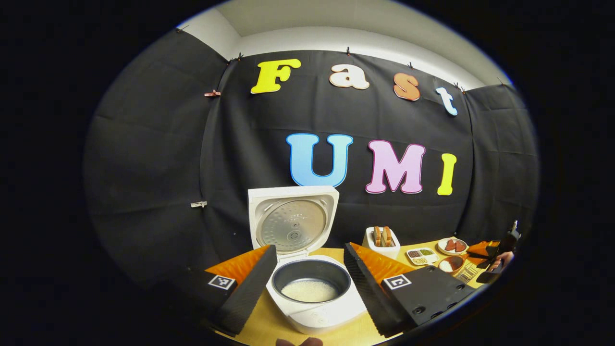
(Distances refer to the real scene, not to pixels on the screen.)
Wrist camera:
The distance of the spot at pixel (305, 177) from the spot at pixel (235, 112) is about 0.589 m.
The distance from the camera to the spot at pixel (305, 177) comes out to 0.753 m.
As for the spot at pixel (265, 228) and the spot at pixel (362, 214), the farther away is the spot at pixel (362, 214).
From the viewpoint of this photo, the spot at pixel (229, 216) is 0.781 m away.
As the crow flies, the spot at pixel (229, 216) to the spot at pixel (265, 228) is 0.580 m.
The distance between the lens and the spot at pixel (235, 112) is 0.751 m.
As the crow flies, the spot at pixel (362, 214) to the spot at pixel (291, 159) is 0.480 m.
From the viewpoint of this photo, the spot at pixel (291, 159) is 0.752 m away.
